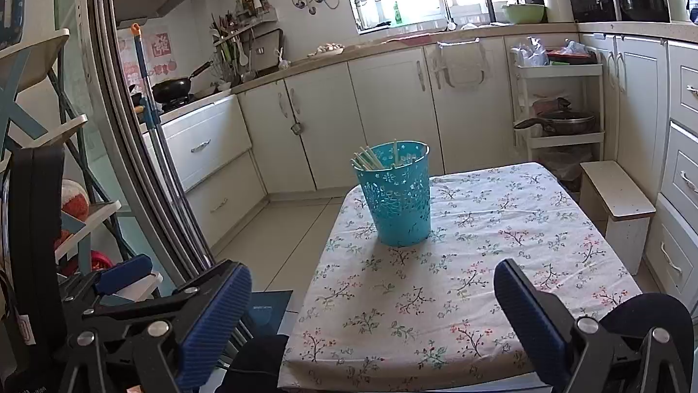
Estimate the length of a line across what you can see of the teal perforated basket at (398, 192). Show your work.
True size ≈ 19.2 cm
Edges: (390, 142), (392, 245)
Size in the image = √((392 - 390)² + (245 - 142)²) = 103 px
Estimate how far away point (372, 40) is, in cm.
177.5
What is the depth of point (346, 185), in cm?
167.4
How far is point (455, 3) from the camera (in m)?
1.583
